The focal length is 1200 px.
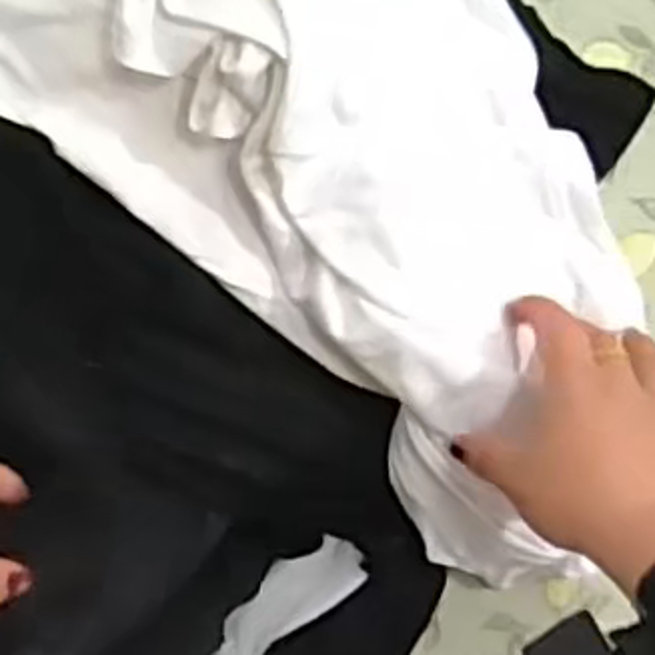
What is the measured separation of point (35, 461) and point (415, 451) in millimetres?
182

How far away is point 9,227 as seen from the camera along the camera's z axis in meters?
0.504

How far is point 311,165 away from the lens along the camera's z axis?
510 millimetres

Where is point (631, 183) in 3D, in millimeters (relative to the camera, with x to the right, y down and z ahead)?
(163, -76, 667)

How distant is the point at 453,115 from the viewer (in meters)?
0.571

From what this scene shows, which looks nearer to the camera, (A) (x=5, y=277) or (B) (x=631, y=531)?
(B) (x=631, y=531)

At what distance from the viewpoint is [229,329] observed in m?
0.553

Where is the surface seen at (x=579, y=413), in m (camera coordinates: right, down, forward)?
(0.106, 0.037, 0.508)

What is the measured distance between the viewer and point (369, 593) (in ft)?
2.013

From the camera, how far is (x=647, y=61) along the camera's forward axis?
26.57 inches

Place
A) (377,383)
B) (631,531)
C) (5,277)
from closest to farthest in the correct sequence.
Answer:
1. (631,531)
2. (5,277)
3. (377,383)

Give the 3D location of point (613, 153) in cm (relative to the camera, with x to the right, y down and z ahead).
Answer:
(14.9, -8.9, 65.3)

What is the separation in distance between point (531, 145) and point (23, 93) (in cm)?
24.1

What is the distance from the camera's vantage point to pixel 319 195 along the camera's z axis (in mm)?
517

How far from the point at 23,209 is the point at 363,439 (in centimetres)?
20.0

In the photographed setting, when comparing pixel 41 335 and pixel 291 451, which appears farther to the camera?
pixel 291 451

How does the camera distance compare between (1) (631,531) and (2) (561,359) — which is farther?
(2) (561,359)

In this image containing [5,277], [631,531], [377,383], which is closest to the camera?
[631,531]

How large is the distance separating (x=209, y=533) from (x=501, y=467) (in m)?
0.148

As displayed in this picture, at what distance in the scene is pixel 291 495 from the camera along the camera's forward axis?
0.586 meters

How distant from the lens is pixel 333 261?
1.760 feet

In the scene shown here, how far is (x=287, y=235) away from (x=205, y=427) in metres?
0.097

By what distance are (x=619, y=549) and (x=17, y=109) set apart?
0.994 feet
